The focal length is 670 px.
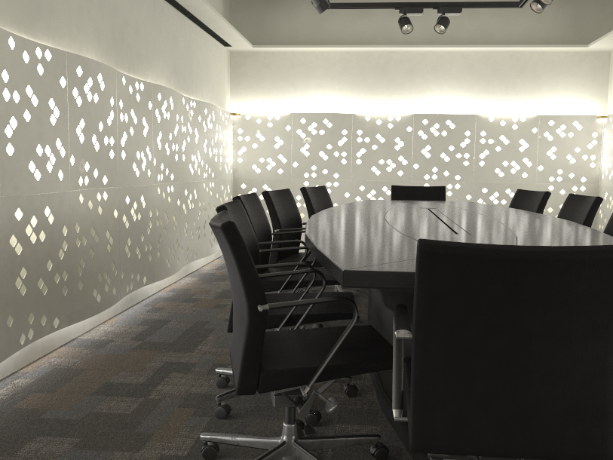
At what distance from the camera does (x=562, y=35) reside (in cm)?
642

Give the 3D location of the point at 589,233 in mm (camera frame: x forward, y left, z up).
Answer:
(2512, -1069, -13)

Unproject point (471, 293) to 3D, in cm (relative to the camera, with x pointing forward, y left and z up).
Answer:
(130, -32, -12)

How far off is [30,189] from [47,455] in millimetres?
1210

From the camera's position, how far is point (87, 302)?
134 inches

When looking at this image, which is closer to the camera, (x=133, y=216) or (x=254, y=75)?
(x=133, y=216)

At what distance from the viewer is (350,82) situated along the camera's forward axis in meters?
6.68

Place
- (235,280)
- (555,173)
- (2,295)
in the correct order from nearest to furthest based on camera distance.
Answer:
1. (235,280)
2. (2,295)
3. (555,173)

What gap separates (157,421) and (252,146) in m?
4.63

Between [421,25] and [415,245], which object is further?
[421,25]

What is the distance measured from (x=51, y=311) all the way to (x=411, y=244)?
184 cm

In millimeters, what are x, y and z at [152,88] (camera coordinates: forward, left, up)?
(4347, 991, 911)

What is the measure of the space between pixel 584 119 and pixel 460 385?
5.66m

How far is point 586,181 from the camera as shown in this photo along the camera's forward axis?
640 centimetres

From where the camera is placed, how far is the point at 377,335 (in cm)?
201

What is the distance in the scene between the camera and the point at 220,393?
262 cm

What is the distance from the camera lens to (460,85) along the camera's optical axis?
6.57m

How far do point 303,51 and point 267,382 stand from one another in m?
5.44

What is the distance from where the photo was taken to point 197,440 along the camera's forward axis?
2.17m

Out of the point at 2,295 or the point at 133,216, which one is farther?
the point at 133,216

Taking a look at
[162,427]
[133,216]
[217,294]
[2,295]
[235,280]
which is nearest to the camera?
[235,280]

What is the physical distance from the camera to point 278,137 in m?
6.81

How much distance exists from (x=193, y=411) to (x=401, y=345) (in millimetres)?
1101
